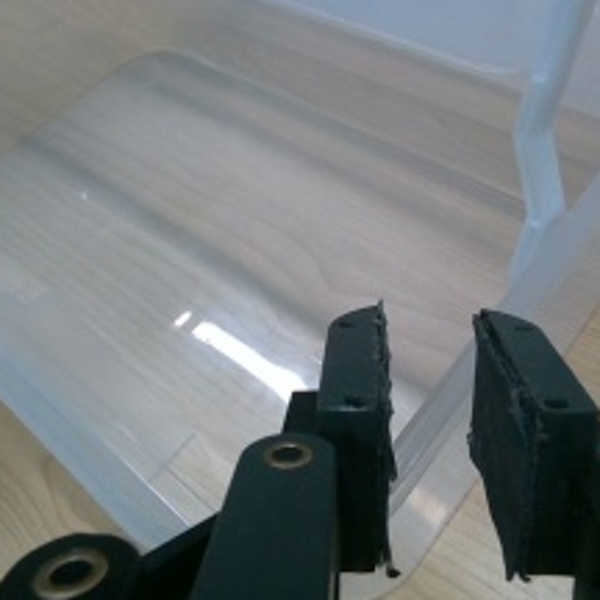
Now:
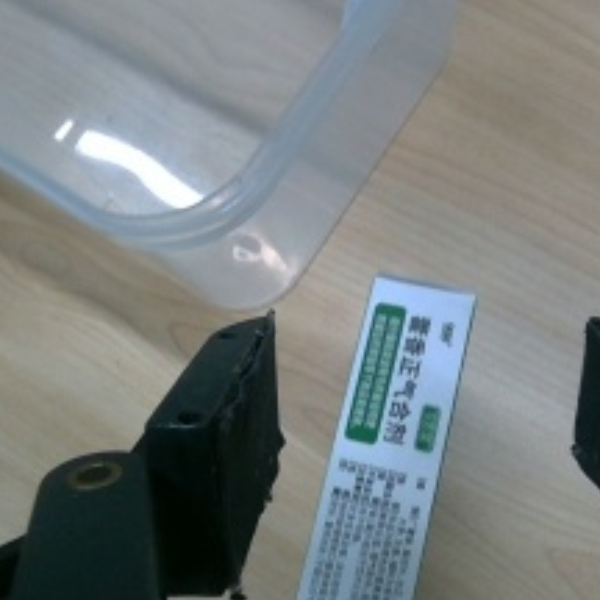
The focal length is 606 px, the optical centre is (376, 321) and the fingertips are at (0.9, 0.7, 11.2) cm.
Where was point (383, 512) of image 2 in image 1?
out of view
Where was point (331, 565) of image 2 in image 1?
out of view
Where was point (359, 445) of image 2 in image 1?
out of view
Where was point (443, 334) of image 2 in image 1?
out of view
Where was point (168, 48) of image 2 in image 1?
[280, 267]
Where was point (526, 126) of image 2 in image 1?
out of view
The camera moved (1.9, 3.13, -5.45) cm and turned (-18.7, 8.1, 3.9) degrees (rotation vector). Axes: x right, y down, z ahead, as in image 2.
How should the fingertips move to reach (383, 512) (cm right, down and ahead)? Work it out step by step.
Same point in image 1: out of view, so can't triangulate
Depth ≈ 14.7 cm
Right of the camera = (x - centre x) × depth / focal length = (383 - 376) × 14.7 / 606 = 0.2 cm
Down from the camera = (y - centre y) × depth / focal length = (512 - 321) × 14.7 / 606 = 4.6 cm
Offset = (right, down, depth) - fingertips = (0.2, 4.6, 14.7) - (0.9, 0.7, 11.2) = (-0.7, 3.9, 3.5) cm
Between the fingers? no
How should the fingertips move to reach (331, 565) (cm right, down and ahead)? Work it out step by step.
Same point in image 1: out of view, so can't triangulate
Depth ≈ 14.5 cm
Right of the camera = (x - centre x) × depth / focal length = (331 - 376) × 14.5 / 606 = -1.1 cm
Down from the camera = (y - centre y) × depth / focal length = (565 - 321) × 14.5 / 606 = 5.8 cm
Offset = (right, down, depth) - fingertips = (-1.1, 5.8, 14.5) - (0.9, 0.7, 11.2) = (-2.0, 5.1, 3.3) cm
Between the fingers? no
